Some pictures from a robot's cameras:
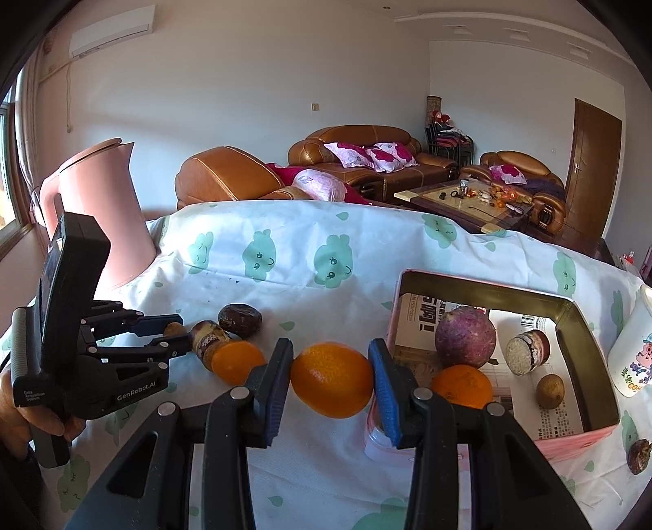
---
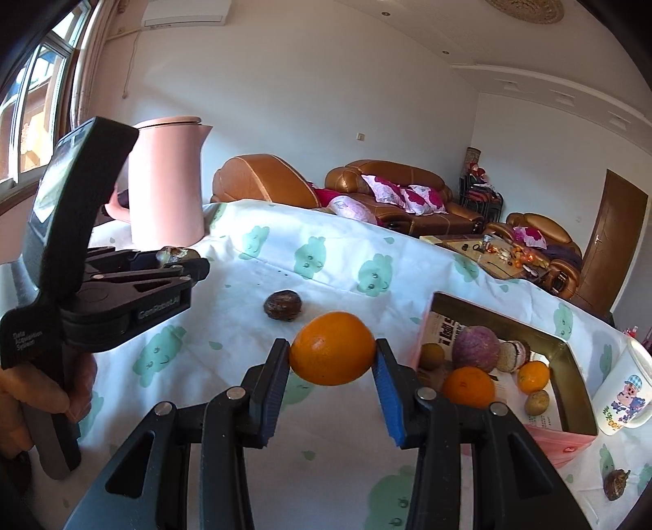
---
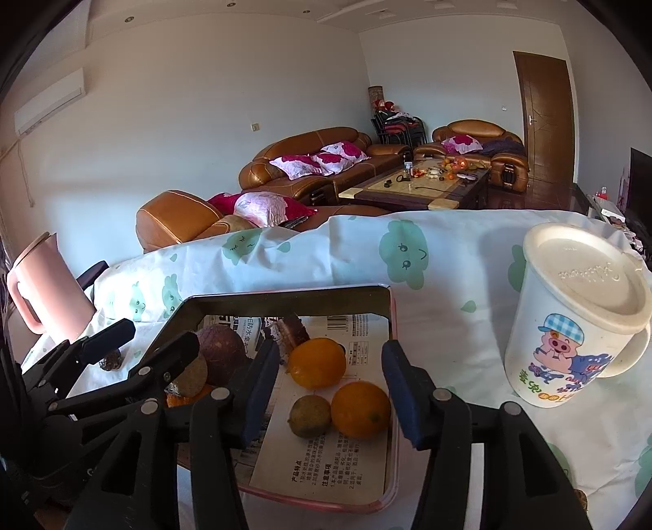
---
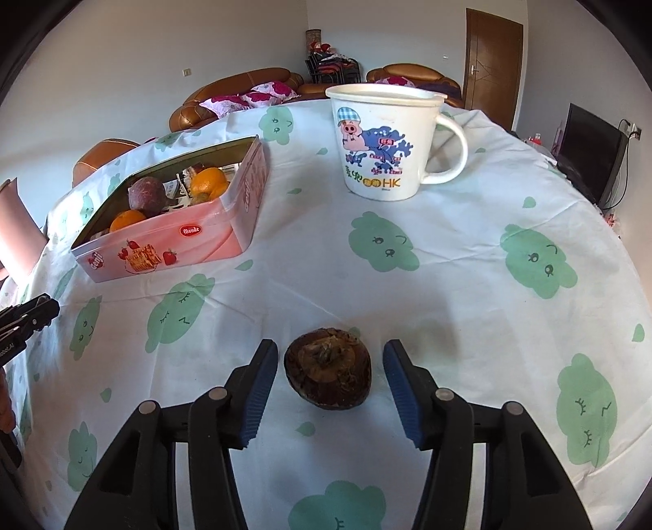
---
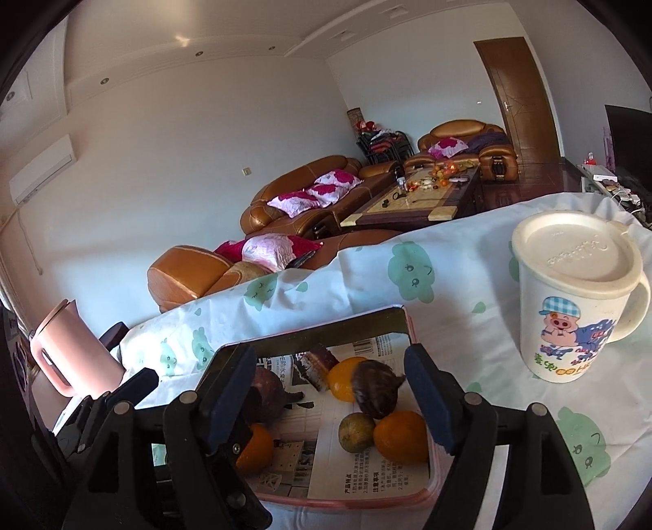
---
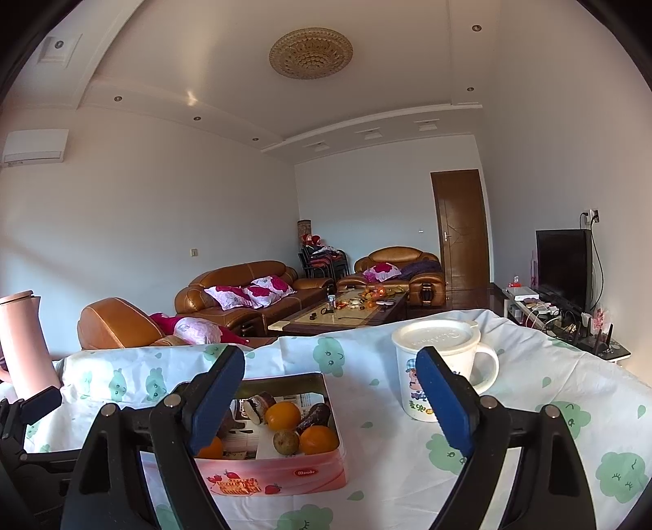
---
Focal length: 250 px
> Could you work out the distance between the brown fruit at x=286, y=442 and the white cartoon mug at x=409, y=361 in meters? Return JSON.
{"result_m": 0.145}
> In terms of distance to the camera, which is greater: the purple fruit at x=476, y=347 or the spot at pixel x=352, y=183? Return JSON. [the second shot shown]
{"result": "spot at pixel x=352, y=183"}
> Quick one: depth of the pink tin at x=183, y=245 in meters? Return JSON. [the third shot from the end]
{"result_m": 0.163}
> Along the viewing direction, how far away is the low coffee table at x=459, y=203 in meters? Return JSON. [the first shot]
{"result_m": 1.453}
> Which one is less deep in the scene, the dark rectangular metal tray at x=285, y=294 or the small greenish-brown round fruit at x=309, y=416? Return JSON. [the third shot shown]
{"result": "small greenish-brown round fruit"}
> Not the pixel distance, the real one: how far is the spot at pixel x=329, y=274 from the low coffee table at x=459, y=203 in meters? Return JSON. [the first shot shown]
{"result_m": 1.550}
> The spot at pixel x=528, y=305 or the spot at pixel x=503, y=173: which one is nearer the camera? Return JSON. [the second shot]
{"result": "spot at pixel x=528, y=305"}
